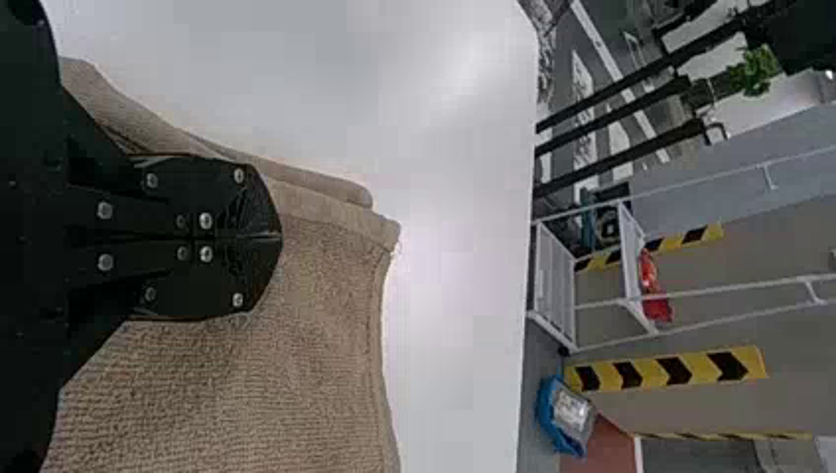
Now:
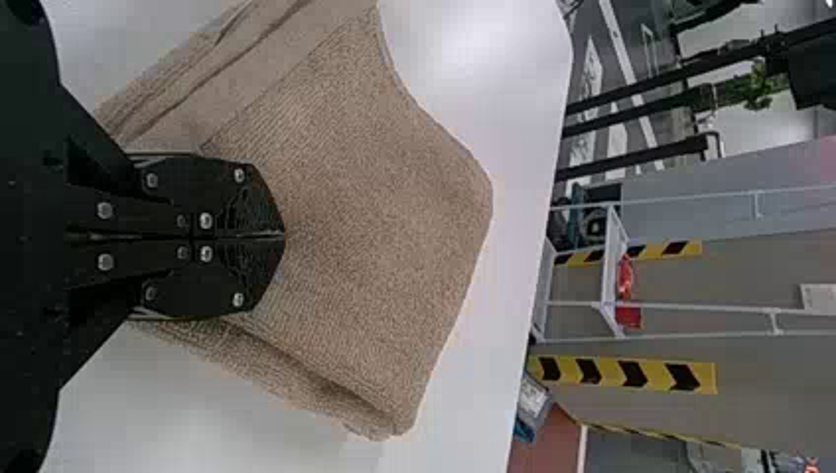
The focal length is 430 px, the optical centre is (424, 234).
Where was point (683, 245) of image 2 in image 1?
[702, 231]
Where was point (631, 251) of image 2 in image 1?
[650, 245]
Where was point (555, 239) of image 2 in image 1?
[571, 246]
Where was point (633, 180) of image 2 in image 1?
[641, 175]
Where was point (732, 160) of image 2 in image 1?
[737, 138]
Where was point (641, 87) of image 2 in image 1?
[629, 81]
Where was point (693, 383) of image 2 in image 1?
[740, 370]
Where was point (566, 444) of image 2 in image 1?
[620, 459]
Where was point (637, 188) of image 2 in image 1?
[645, 181]
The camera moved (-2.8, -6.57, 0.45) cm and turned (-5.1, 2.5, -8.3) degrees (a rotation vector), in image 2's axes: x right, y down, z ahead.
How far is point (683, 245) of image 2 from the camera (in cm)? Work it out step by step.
Match in image 1: (702, 231)
Lens distortion: small
Without the rotation = (702, 231) rotated by (5.1, -2.5, 8.3) degrees = (677, 231)
Disparity in y = 231 − 245 = -14 px
Pixels from centre = 231 − 234 = -3 px
Depth = (focal length × move down − pixels from centre × move ahead) / disparity = (430 × (-6.57) − (-3) × 0.45) / (-14) = (-2825.1 − (-1.35)) / (-14) = -2823.75 / (-14) = 201.7 cm
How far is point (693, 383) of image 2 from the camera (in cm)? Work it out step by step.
Match in image 1: (740, 370)
Lens distortion: small
Without the rotation = (740, 370) rotated by (5.1, -2.5, 8.3) degrees = (685, 366)
Disparity in y = 366 − 383 = -17 px
Pixels from centre = 366 − 234 = 132 px
Depth = (focal length × move down − pixels from centre × move ahead) / disparity = (430 × (-6.57) − 132 × 0.45) / (-17) = (-2825.1 − 59.4) / (-17) = -2884.5 / (-17) = 169.7 cm
